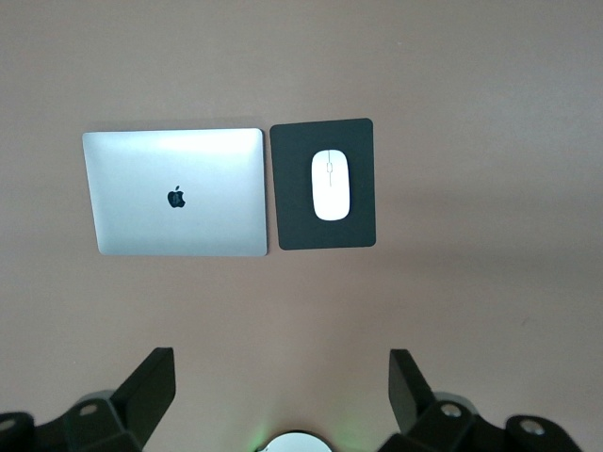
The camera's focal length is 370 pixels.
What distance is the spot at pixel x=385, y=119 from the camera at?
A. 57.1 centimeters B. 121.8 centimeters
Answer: A. 57.1 centimeters
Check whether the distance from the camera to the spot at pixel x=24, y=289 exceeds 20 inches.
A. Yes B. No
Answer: A. Yes
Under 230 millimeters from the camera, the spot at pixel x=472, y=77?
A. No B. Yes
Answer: A. No
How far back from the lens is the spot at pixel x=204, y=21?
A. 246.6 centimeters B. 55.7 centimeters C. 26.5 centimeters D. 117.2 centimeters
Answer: B. 55.7 centimeters
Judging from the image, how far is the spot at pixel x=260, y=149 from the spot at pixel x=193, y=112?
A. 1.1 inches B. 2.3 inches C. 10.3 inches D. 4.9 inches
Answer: D. 4.9 inches
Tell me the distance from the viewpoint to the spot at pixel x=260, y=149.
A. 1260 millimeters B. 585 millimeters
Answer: B. 585 millimeters
